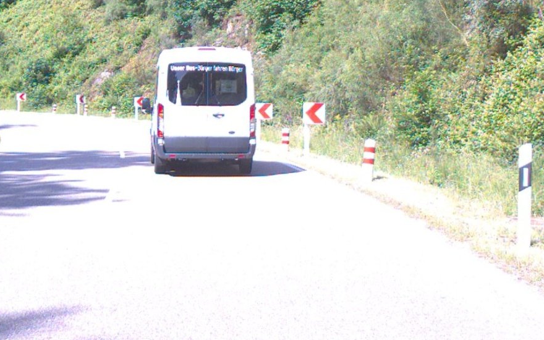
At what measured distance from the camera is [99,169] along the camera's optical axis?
70.9 ft

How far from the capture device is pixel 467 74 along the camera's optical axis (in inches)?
982

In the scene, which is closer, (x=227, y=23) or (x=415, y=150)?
(x=415, y=150)

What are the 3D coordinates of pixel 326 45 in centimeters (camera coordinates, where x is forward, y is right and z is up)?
(4378, 241, 523)

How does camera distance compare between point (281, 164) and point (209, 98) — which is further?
point (281, 164)

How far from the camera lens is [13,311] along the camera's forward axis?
715 cm

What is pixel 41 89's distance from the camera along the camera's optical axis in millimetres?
78298

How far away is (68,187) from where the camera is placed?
57.0 ft

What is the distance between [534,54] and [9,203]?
1181 cm

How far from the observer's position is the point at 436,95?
87.1 ft

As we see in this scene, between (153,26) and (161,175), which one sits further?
(153,26)

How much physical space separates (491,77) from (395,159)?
2903 mm

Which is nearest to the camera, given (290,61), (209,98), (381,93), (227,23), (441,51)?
(209,98)

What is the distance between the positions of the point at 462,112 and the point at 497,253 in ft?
46.2

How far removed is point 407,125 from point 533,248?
1501 centimetres

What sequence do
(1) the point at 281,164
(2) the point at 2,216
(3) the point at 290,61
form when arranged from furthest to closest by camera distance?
(3) the point at 290,61
(1) the point at 281,164
(2) the point at 2,216

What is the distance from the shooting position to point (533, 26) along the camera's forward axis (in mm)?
22614

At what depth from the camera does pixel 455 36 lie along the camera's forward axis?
2721 centimetres

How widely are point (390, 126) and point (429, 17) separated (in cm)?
316

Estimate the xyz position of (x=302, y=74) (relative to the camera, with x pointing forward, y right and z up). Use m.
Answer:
(41.74, 1.27, 3.80)

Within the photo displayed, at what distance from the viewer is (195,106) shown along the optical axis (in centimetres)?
1900

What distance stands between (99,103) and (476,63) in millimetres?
50806

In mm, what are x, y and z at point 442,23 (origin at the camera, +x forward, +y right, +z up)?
(27321, 4681, 3828)
